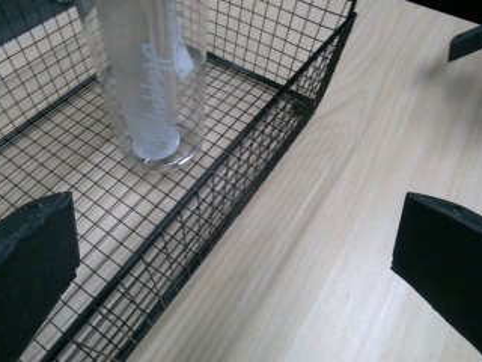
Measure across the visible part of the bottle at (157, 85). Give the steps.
Real size: about 6.7 cm
Opposite edges: (100, 85), (204, 85)
Size in pixels = 204 - 100 = 104 px
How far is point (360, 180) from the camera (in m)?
0.284
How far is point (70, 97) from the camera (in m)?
0.332
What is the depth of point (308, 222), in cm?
26.2
